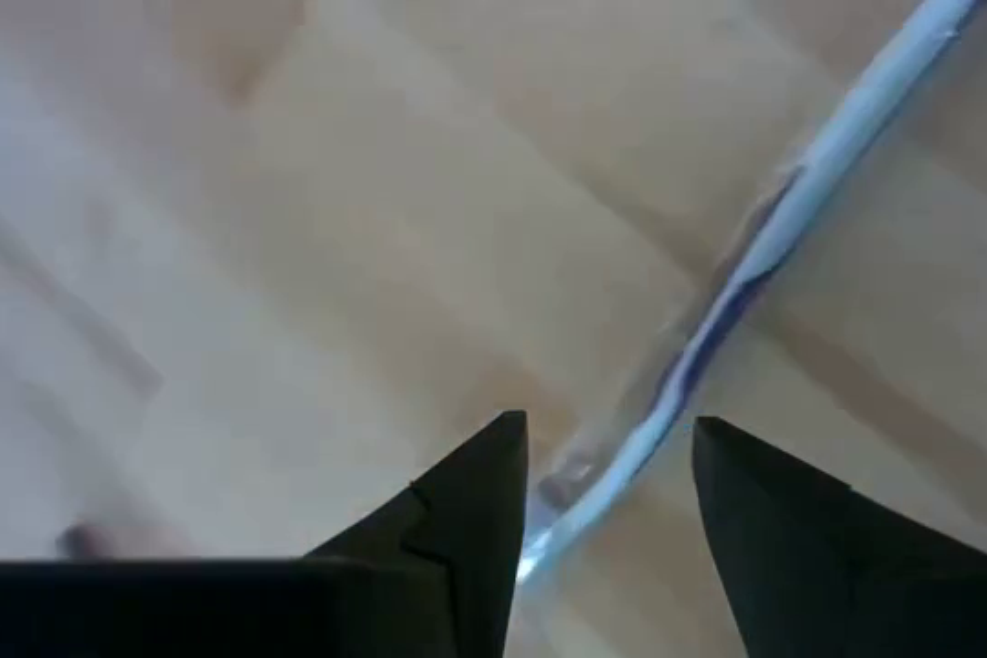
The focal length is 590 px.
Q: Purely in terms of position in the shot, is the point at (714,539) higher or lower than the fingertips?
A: lower
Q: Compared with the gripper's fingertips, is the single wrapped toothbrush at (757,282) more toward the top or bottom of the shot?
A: top
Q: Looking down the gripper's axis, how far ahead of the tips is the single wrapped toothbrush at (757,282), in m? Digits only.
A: 0.024
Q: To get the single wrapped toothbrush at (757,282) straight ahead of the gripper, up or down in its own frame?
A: up
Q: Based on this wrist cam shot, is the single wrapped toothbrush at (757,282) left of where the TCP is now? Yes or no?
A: no
